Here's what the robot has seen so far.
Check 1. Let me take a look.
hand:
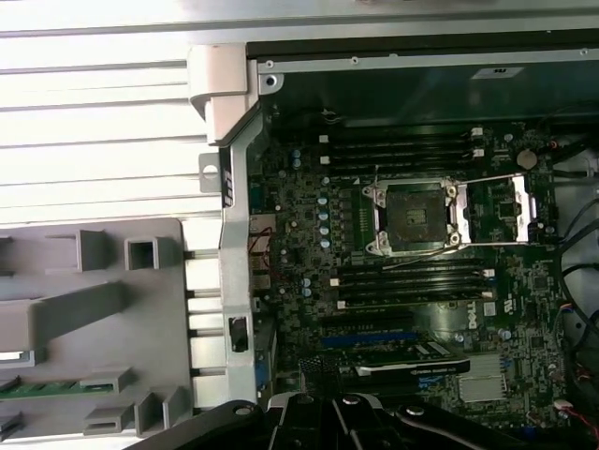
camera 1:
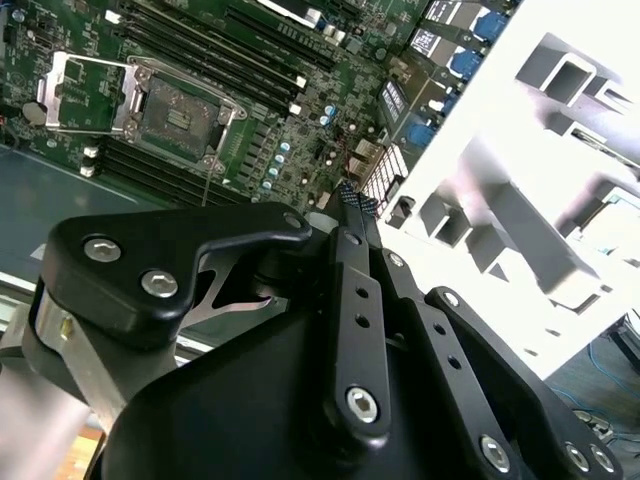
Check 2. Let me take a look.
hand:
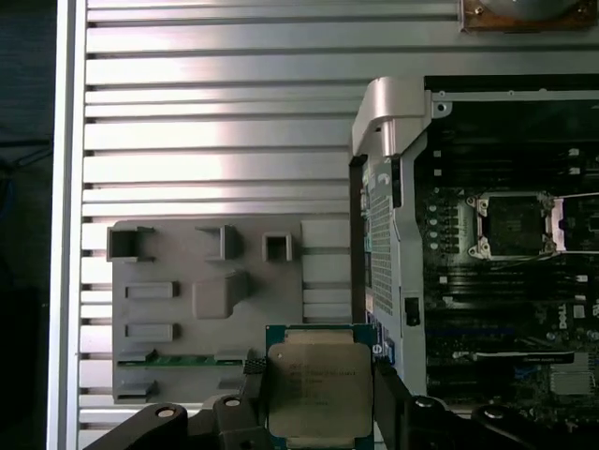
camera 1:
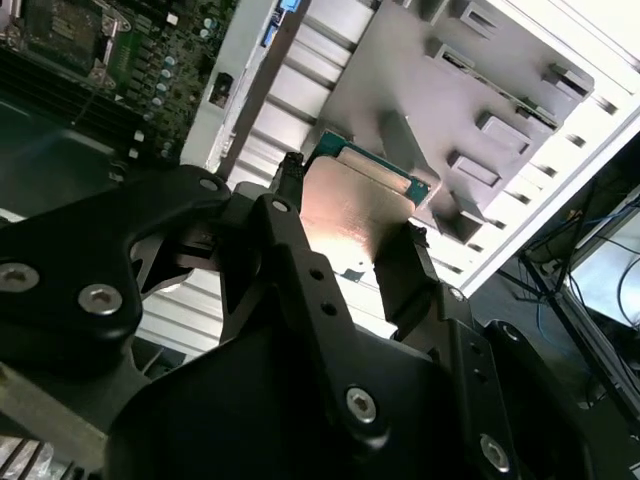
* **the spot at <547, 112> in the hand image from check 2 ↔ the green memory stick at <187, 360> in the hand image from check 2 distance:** 41.4 cm
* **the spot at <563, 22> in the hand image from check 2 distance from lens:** 42.9 cm
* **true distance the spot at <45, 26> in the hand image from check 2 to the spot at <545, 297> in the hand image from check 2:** 172.2 cm
